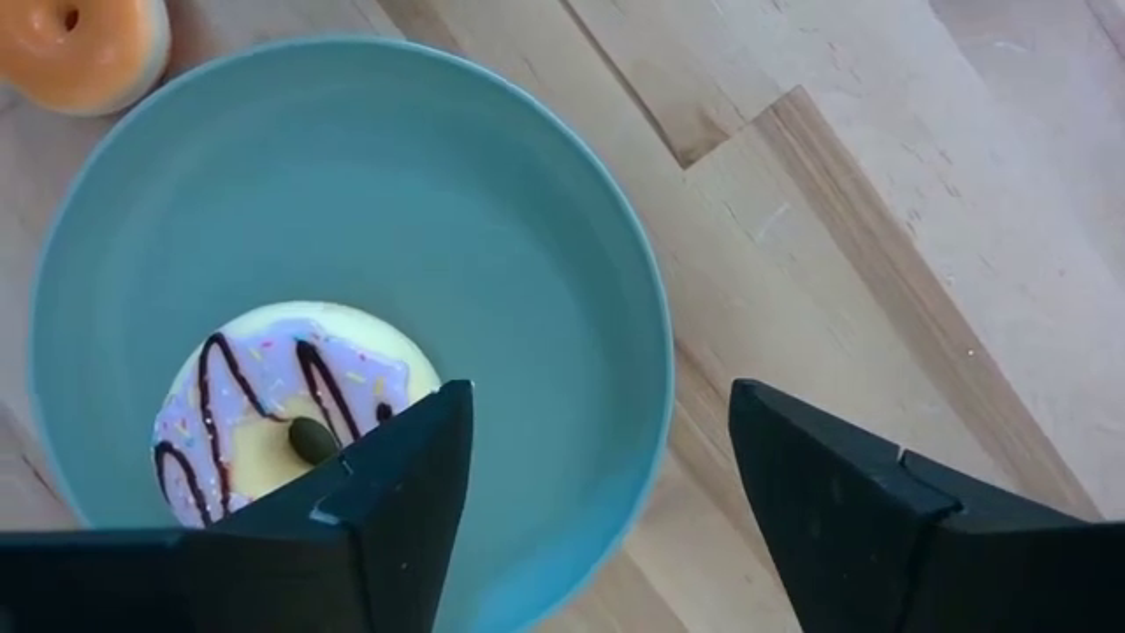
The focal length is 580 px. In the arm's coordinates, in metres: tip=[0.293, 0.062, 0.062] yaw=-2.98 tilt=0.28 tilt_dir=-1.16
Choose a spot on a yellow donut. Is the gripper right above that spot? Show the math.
Yellow donut: at (83, 46)
Spot straight below the gripper: (610, 358)
Error right in the image ≈ -0.147 m
Error up in the image ≈ 0.089 m
Image right, in the arm's axes = (cos(yaw), sin(yaw)) = (cos(-2.98), sin(-2.98)) = (-0.987, -0.161)
Image up, in the arm's axes = (-sin(yaw), cos(yaw)) = (0.161, -0.987)
Move = error right × image right + error up × image up = -0.147 × (-0.987, -0.161) + 0.089 × (0.161, -0.987) = (0.159, -0.064) m
New position = tip + move = (0.293, 0.062) + (0.159, -0.064) = (0.452, -0.002) m
Length of the move = √(0.159² + (-0.064)²) = 0.171 m
Lined up (within 0.02 m)? 0.171 ≥ 0.02, so no
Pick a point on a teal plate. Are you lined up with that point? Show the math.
Teal plate: at (341, 173)
Spot straight below the gripper: (610, 358)
Error right in the image ≈ -0.082 m
Error up in the image ≈ 0.056 m
Image right, in the arm's axes = (cos(yaw), sin(yaw)) = (cos(-2.98), sin(-2.98)) = (-0.987, -0.161)
Image up, in the arm's axes = (-sin(yaw), cos(yaw)) = (0.161, -0.987)
Move = error right × image right + error up × image up = -0.082 × (-0.987, -0.161) + 0.056 × (0.161, -0.987) = (0.090, -0.042) m
New position = tip + move = (0.293, 0.062) + (0.090, -0.042) = (0.383, 0.020) m
Length of the move = √(0.090² + (-0.042)²) = 0.099 m
Lined up (within 0.02 m)? 0.099 ≥ 0.02, so no
